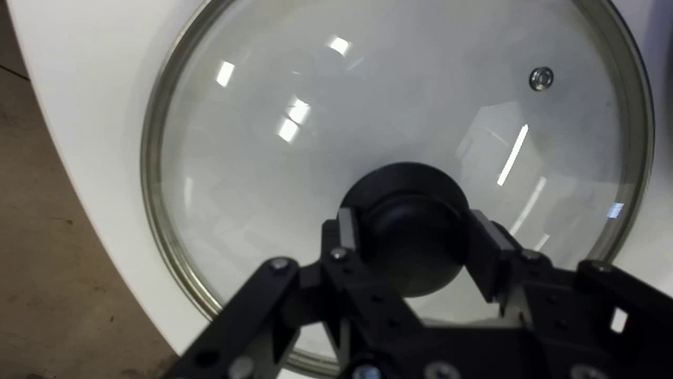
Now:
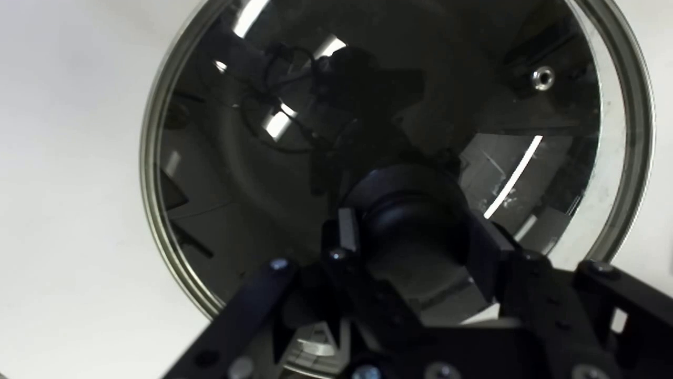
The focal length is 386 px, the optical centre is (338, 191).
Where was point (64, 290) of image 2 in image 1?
hidden
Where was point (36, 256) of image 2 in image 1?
hidden
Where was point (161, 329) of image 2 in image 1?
hidden
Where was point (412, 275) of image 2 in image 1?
moved
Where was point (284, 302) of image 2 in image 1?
on the gripper
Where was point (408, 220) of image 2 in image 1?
moved
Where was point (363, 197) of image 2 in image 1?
moved
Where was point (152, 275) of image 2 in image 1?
hidden
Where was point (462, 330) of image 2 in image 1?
on the gripper
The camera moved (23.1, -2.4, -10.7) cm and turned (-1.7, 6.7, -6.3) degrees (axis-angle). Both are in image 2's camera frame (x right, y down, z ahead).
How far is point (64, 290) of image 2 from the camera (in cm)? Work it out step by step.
Same point in image 1: hidden, so can't triangulate
Depth by eye ≈ 35.7 cm
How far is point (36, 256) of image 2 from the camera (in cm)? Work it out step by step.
Same point in image 1: hidden, so can't triangulate
Depth by eye ≈ 33.9 cm
